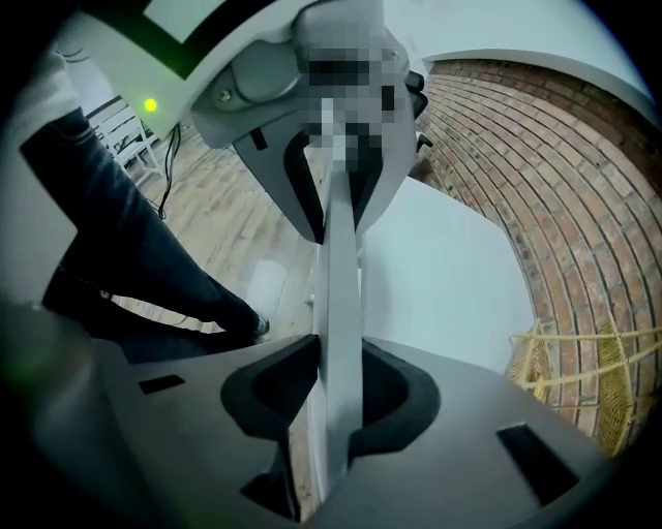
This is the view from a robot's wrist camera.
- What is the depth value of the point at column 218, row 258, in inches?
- That's 32.9 inches.
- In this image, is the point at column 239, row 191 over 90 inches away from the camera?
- Nope
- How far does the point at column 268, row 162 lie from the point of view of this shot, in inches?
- 3.2 inches or so.
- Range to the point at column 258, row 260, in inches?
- Roughly 35.4 inches.
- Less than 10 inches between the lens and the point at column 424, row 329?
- Yep
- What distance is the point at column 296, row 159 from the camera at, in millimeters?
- Roughly 94 millimeters.
